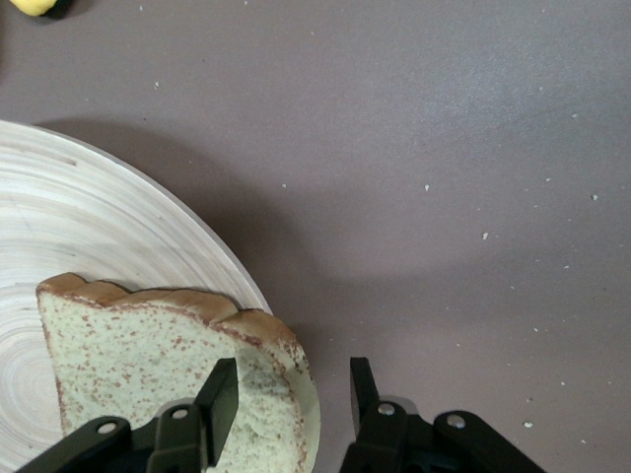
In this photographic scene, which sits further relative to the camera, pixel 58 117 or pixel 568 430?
pixel 568 430

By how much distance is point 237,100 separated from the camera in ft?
0.64

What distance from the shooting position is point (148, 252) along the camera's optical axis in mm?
178

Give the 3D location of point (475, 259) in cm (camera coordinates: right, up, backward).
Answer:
(8.5, -1.2, -20.6)

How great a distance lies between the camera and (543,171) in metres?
0.20

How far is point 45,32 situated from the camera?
0.628 feet

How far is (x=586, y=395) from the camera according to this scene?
22.0 centimetres

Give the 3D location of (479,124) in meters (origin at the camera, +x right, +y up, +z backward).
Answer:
(0.082, 0.058, -0.192)

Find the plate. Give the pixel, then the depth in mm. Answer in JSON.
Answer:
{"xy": [99, 226], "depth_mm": 180}

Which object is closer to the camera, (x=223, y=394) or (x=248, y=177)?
(x=223, y=394)

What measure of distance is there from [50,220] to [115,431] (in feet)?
0.42

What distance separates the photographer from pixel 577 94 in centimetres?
18.8

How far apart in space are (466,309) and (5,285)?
0.854 ft

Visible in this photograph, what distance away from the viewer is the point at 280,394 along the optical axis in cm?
16.2

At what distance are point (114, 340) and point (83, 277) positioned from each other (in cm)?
4.6

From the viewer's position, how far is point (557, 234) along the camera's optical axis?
202mm

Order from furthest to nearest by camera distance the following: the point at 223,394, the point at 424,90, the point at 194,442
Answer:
the point at 424,90 → the point at 223,394 → the point at 194,442

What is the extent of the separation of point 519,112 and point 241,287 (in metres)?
0.16
